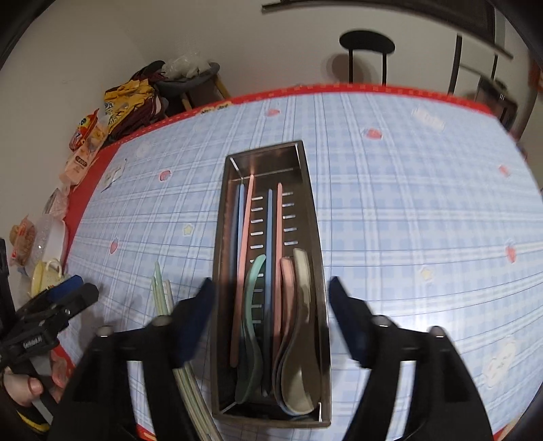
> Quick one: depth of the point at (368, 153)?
I'd say 9.7 inches.
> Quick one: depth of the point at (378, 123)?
I'd say 10.6 inches.
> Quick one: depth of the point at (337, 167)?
I'd say 9.8 inches.
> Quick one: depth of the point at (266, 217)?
I'd say 9.4 inches.
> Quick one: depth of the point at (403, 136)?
I'd say 9.7 inches.
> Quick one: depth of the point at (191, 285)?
I'd say 8.8 inches.
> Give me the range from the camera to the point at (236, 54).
Close to 32.0 inches.
